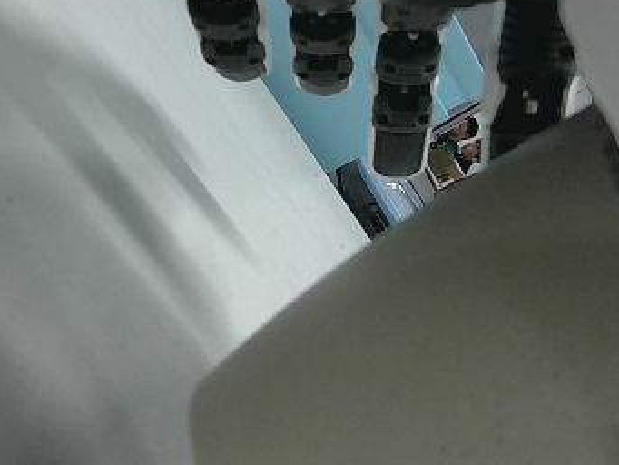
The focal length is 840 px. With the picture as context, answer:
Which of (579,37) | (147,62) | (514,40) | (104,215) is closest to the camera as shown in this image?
(579,37)

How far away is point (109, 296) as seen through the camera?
0.184 m

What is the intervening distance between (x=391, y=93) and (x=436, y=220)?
92 millimetres

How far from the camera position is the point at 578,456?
0.100 metres

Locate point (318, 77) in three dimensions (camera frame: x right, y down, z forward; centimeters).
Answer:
(0.2, -3.8, 20.3)

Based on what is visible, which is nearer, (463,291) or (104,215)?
(463,291)

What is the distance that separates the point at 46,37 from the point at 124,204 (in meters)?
0.052

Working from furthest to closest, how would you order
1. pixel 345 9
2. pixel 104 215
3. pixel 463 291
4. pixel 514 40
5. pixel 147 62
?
pixel 147 62 > pixel 104 215 > pixel 345 9 > pixel 514 40 > pixel 463 291

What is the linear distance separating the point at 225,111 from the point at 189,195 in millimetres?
111

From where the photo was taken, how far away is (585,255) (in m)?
0.099

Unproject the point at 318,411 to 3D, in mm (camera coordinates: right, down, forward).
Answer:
(1, 24, 112)

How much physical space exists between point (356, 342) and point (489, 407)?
0.74 inches

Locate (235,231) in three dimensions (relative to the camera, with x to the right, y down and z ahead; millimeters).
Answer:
(-26, 0, 292)

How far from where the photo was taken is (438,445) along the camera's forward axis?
104 millimetres

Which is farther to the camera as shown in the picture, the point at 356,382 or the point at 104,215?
the point at 104,215

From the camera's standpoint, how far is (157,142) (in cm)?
26.5

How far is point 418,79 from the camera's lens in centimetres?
19.2

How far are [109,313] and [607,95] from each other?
126mm

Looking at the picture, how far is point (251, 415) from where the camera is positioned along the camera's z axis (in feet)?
0.388

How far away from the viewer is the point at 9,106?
18.7cm

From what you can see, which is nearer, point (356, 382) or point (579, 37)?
point (579, 37)

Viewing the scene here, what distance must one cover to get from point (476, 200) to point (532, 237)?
10 mm

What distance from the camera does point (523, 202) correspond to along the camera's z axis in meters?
0.105
